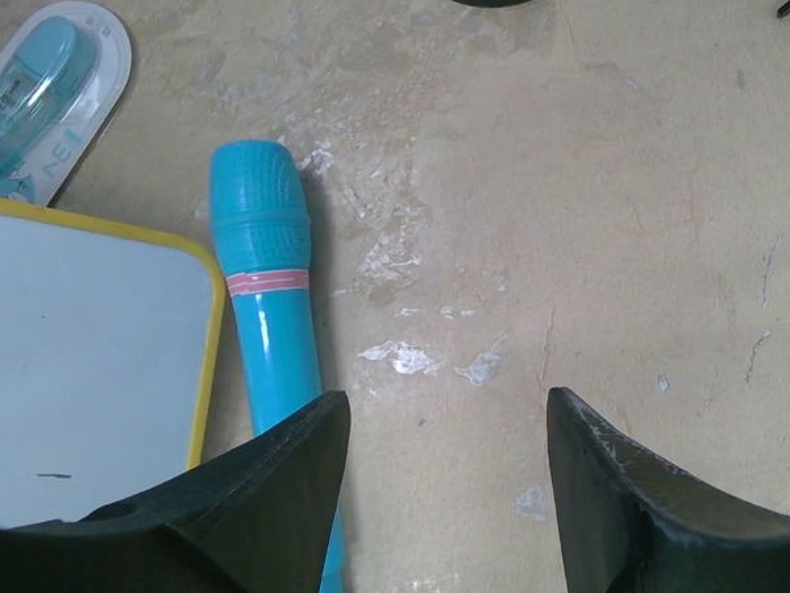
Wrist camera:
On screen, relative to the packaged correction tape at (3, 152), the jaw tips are lower.
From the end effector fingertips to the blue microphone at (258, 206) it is 6 inches.
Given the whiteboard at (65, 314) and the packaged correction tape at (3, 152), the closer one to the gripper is the whiteboard.
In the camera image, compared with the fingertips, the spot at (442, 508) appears lower.
